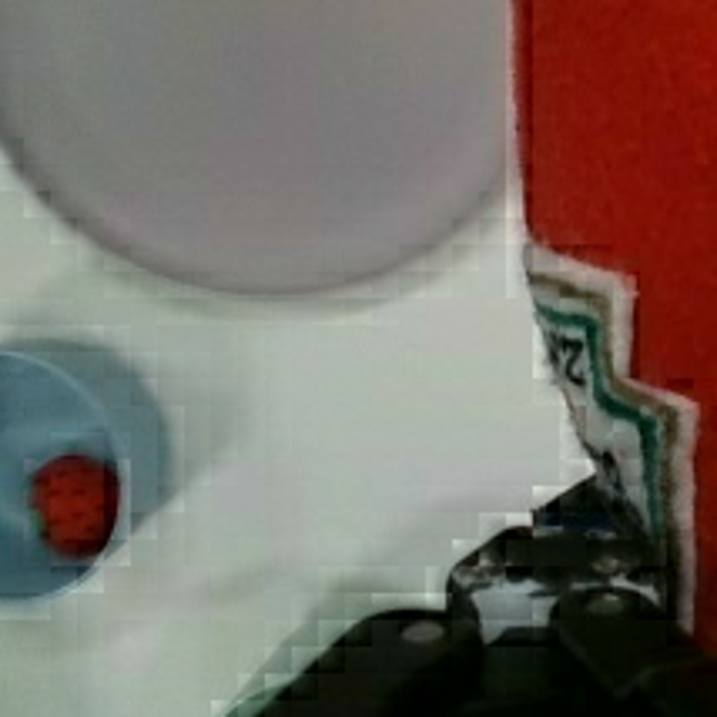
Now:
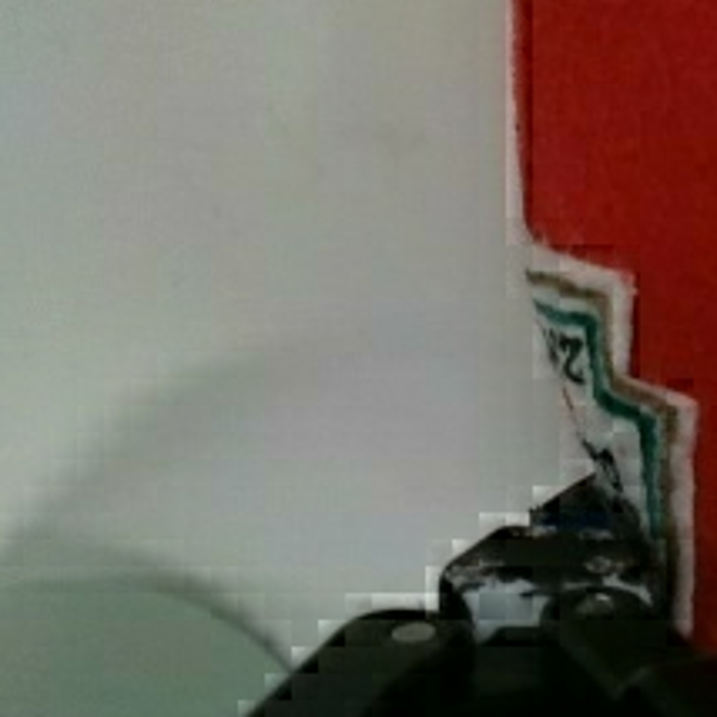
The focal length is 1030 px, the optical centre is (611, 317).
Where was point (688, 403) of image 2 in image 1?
moved
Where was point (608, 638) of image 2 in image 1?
on the gripper
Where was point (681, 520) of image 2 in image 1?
moved
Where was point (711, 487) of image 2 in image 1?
moved
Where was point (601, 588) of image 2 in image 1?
on the gripper
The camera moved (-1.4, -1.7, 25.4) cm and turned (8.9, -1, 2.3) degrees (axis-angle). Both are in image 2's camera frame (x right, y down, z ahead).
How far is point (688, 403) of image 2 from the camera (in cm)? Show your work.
In image 1: it moved, so can't triangulate
Estimated depth ≈ 13.7 cm
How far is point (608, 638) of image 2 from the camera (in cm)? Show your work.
In image 1: it moves with the camera, so can't triangulate
Estimated depth ≈ 10.2 cm
